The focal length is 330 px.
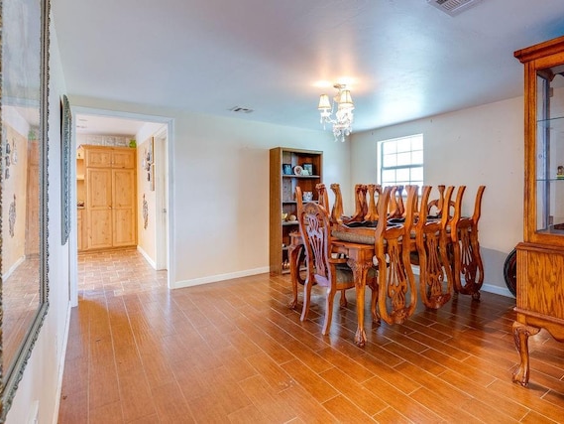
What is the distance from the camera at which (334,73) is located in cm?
301

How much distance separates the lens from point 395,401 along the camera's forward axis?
1.98 metres

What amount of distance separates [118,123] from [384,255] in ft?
17.6

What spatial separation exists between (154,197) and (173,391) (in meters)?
4.18

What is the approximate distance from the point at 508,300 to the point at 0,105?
4.64 meters

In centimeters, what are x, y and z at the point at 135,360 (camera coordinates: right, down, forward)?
(-112, 114, 255)

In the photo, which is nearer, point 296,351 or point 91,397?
point 91,397

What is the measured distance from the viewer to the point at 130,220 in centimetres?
740

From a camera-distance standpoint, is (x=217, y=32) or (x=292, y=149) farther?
(x=292, y=149)

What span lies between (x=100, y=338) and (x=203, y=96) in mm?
2668

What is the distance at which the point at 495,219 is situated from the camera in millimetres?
4030

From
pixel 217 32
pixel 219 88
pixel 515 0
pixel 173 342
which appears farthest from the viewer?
pixel 219 88

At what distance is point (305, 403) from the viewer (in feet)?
6.55

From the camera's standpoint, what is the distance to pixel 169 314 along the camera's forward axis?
3.51 metres

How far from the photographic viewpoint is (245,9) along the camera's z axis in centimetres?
199

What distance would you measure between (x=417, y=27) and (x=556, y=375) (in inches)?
101

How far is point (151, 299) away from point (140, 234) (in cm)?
349

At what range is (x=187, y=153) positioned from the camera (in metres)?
4.53

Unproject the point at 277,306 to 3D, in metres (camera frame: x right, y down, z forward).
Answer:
(-0.05, 1.06, 3.69)

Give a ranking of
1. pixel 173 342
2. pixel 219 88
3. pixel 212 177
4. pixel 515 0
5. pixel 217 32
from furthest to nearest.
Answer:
pixel 212 177 → pixel 219 88 → pixel 173 342 → pixel 217 32 → pixel 515 0

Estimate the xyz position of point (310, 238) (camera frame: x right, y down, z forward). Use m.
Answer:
(0.28, 0.26, 3.15)

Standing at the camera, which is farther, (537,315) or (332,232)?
(332,232)

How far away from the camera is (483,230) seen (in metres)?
4.16
